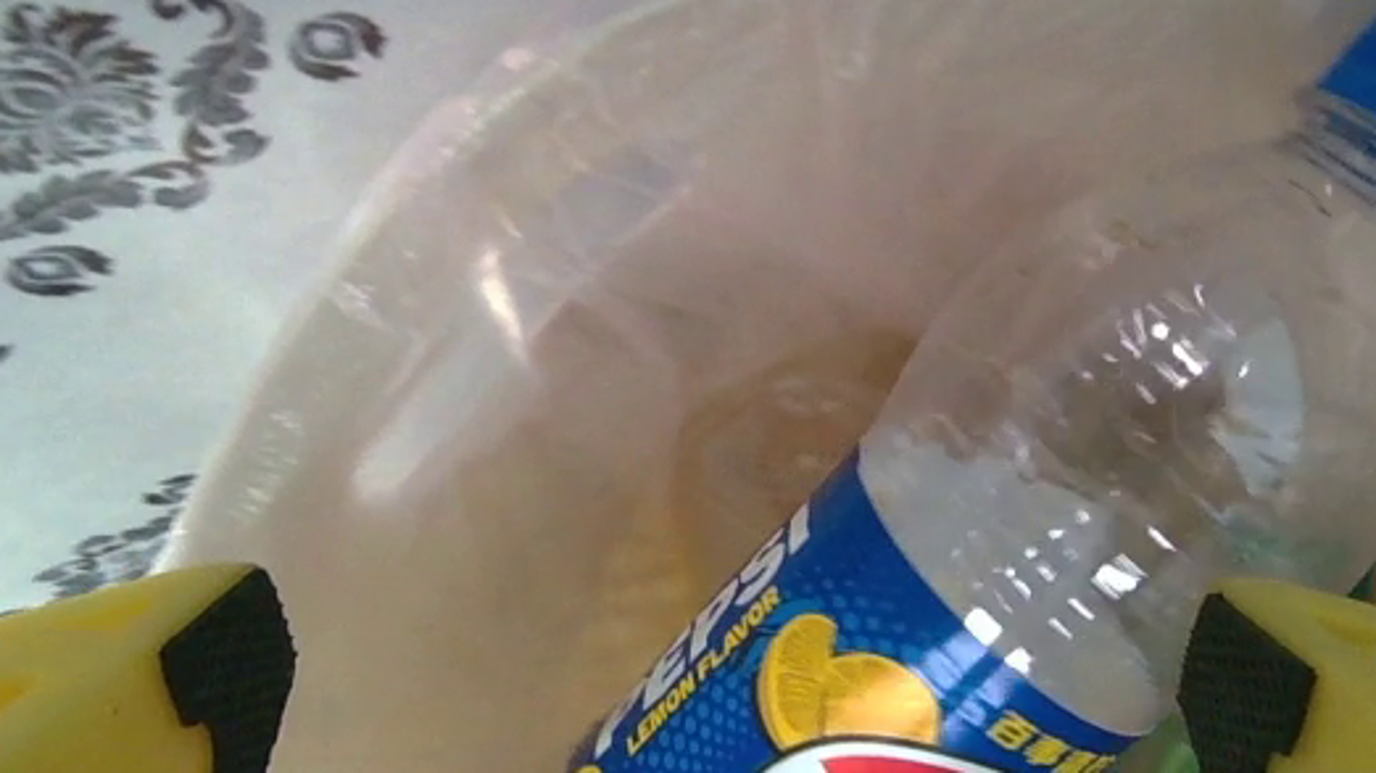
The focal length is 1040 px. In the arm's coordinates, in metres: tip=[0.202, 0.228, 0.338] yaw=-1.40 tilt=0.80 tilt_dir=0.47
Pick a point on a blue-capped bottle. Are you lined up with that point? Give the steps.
Blue-capped bottle: pixel (1182, 386)
Going straight down, the gripper lands at: (829, 604)
Offset right in the image ≈ 0.044 m
Offset up in the image ≈ 0.025 m
Image right, in the arm's axes = (cos(yaw), sin(yaw)) = (cos(-1.40), sin(-1.40)) = (0.170, -0.985)
Image up, in the arm's axes = (-sin(yaw), cos(yaw)) = (0.985, 0.170)
Move = offset right × image right + offset up × image up = 0.044 × (0.170, -0.985) + 0.025 × (0.985, 0.170) = (0.032, -0.039) m
Goal = tip + move = (0.202, 0.228) + (0.032, -0.039) = (0.234, 0.189) m
Length of the move = √(0.032² + (-0.039)²) = 0.050 m
Lined up (within 0.02 m)? 0.050 ≥ 0.02, so no
